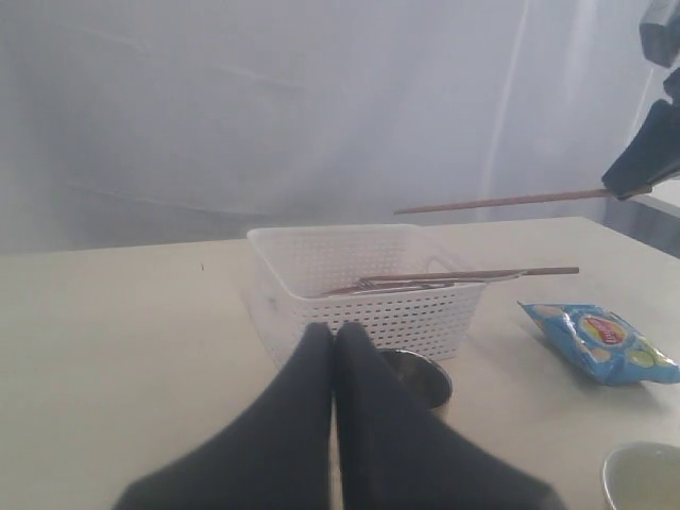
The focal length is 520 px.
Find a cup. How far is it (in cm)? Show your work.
Position in the image: (423, 377)
Opposite edges: (394, 348), (448, 400)
Span in pixels = sqrt((448 - 394)**2 + (400 - 348)**2) = 75 px
Physical span ~ 5.6 cm
Distance = focal length * physical span / span in pixels = 520 * 5.6 / 75 = 38.8 cm
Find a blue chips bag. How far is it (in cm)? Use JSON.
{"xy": [591, 335], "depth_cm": 54.3}
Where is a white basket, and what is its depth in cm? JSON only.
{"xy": [303, 262], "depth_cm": 60.6}
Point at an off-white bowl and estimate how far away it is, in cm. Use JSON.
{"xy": [641, 472], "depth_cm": 37.1}
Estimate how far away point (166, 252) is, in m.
0.659
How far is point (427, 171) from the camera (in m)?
1.126
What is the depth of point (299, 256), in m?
0.601
